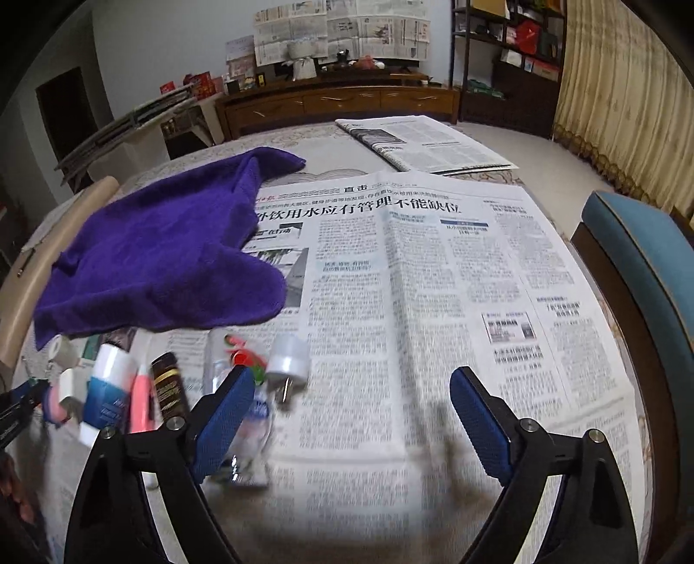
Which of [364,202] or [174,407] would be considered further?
[364,202]

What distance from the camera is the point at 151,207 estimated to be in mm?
289

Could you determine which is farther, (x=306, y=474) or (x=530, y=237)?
(x=530, y=237)

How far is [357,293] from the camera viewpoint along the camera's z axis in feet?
0.597

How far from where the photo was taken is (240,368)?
102mm

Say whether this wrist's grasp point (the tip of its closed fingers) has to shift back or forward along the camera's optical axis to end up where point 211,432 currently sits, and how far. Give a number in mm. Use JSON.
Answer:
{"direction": "back", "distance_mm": 61}

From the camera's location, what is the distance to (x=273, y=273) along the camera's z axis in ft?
0.589

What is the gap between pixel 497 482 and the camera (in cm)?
9.9

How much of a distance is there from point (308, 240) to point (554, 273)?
0.712 feet

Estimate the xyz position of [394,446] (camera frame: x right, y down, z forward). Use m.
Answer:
(0.022, 0.077, 0.121)

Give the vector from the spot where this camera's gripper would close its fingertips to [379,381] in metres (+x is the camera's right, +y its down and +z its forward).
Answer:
(0.014, 0.011, 0.015)

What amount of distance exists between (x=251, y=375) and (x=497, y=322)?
15.1 cm

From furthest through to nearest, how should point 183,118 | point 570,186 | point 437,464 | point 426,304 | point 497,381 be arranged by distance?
point 183,118
point 570,186
point 426,304
point 497,381
point 437,464

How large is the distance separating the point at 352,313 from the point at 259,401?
0.081 meters

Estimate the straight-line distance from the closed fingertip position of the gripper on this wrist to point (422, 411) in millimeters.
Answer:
44

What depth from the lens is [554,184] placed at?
114.8cm

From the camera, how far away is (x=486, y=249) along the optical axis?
0.202 meters

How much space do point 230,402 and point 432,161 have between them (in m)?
0.334

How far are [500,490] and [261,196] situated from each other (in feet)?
1.086

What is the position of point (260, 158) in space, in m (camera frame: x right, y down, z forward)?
(-0.108, -0.161, 0.270)

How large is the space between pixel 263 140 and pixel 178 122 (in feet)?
6.307

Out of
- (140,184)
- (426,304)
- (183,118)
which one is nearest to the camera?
(426,304)

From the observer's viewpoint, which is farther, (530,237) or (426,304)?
(530,237)

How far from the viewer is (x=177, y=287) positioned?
0.152 metres

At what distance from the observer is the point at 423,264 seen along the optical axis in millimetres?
192

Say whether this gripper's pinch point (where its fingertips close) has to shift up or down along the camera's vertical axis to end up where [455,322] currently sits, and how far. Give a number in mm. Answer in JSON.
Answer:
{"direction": "up", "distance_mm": 20}

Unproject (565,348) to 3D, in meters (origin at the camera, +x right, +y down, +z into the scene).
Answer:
(0.150, 0.036, 0.141)
